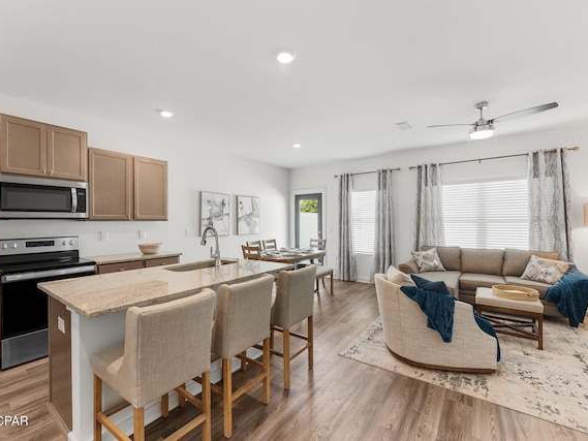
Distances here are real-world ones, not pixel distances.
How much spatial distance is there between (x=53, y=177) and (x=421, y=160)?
19.0 ft

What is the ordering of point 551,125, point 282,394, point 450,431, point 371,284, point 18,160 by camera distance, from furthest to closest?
point 371,284
point 551,125
point 18,160
point 282,394
point 450,431

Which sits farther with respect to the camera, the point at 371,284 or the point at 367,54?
the point at 371,284

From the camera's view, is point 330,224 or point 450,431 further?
point 330,224

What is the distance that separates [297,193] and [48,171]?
5191mm

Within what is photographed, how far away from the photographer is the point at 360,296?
5253 mm

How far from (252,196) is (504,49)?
4.79m

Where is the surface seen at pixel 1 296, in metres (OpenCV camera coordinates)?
(-2.68, 0.70, 2.56)

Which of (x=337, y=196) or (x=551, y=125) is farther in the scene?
(x=337, y=196)

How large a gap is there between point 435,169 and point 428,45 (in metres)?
3.60

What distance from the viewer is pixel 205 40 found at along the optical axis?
7.23ft

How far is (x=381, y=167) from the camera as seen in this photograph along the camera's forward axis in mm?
6187

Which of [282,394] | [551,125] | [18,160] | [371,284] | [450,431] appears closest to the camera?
[450,431]

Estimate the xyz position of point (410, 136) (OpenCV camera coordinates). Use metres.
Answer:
(1.92, -1.39, 4.85)

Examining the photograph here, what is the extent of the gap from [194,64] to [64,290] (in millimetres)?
2059

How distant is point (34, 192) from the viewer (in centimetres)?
294

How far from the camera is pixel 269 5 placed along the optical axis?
1856mm

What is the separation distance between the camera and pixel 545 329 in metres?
3.73

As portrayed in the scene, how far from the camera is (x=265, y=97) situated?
10.6ft

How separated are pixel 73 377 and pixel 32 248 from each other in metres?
2.25

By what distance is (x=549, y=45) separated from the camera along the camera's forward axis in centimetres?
236

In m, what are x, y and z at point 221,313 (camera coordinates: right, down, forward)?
(-0.46, 0.59, 1.83)

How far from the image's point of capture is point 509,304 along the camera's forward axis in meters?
3.25
